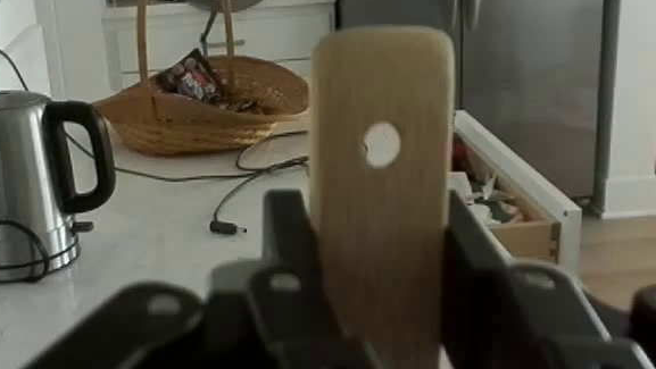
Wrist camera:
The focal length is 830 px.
Prompt: Which of the kettle or the handle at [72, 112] has the larger y coordinate if y increases upward in the image?
Response: the handle

Prompt: Suppose a robot must pull the handle, not push it, so it ends up further off-centre in the image. Which side of the handle should the gripper hold, left or right?
Response: left

Prompt: If the picture stays fixed, which way must the frame move to put the handle in the centre, right or left?
Response: left

Prompt: If rows were numbered upward starting from the bottom edge, which of the handle or the kettle would be in a lower-numbered row?
Response: the kettle

Prompt: Sliding the camera sideways to centre the kettle, which way should it move, right or left?
Response: left

Prompt: Which side of the wicker basket at [168, 124] would you tap to send it away from the middle of the picture, left or right?
Response: right

